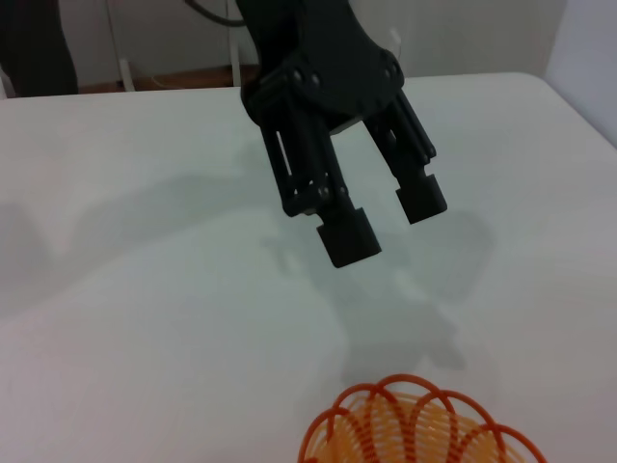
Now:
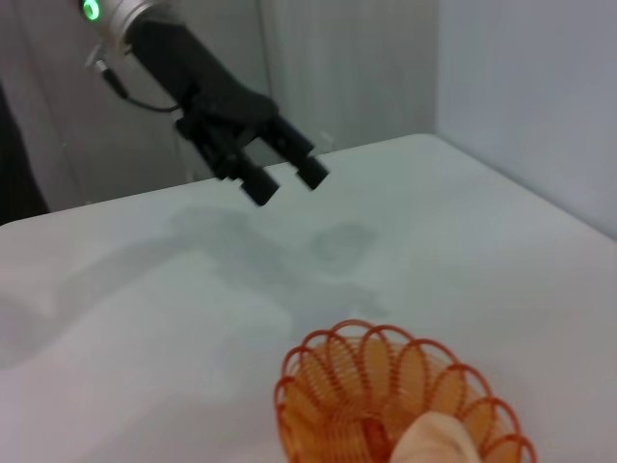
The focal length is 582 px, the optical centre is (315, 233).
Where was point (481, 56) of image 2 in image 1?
out of view
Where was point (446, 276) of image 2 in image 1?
[529, 288]
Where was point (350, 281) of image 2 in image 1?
[405, 269]
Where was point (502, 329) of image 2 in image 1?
[593, 386]
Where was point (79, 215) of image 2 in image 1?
[91, 103]
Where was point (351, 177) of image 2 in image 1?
[426, 116]
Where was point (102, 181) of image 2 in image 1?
[141, 39]
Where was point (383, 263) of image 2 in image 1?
[450, 252]
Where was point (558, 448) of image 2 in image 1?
out of view
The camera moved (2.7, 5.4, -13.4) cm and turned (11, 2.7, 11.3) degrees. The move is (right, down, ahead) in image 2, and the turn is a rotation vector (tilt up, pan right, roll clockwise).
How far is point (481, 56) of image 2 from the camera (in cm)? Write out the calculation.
Match in image 1: out of view, so can't triangulate
Depth ~ 75.5 cm
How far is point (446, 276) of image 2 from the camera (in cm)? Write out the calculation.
Match in image 1: (529, 288)
Lens distortion: small
With the camera's turn undone = (529, 288) rotated by (-11, -2.7, -11.3) degrees = (522, 360)
Shift in y = 360 - 276 = 84 px
Pixels from centre = 360 - 233 = 127 px
Depth = (focal length * move down - pixels from centre * move ahead) / shift = (582 * 5.4 - 127 * (-13.4)) / 84 = (3142.8 - (-1701.8)) / 84 = 4844.6 / 84 = 57.7 cm
